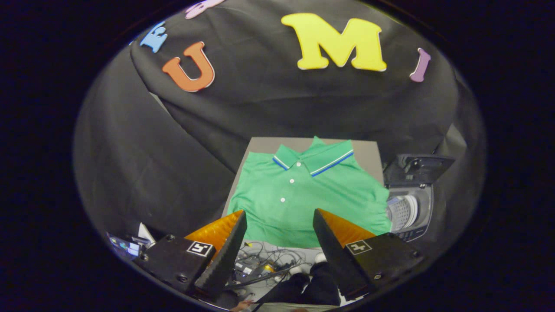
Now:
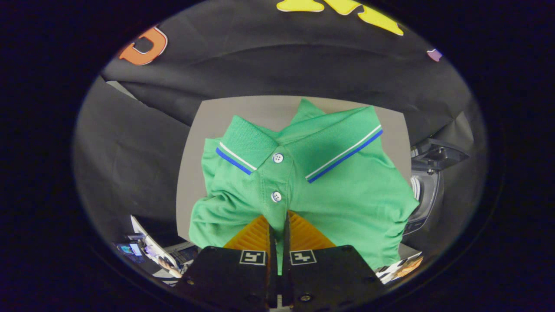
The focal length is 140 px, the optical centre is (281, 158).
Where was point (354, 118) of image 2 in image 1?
[340, 145]
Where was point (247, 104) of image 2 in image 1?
[284, 143]
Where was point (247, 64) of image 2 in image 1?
[274, 112]
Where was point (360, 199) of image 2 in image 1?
[348, 189]
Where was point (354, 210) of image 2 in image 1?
[345, 195]
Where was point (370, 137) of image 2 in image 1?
[346, 155]
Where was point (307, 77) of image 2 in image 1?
[318, 124]
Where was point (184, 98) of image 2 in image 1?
[217, 134]
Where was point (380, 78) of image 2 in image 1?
[375, 117]
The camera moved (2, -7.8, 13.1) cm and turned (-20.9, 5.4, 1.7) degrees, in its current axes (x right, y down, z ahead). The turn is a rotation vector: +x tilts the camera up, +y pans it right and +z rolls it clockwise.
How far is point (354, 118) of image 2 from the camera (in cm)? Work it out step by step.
In image 1: (340, 145)
Lens distortion: too large to triangulate
Estimated depth ≈ 12.2 cm
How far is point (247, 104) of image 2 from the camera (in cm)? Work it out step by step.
In image 1: (284, 143)
Lens distortion: too large to triangulate
Estimated depth ≈ 18.0 cm
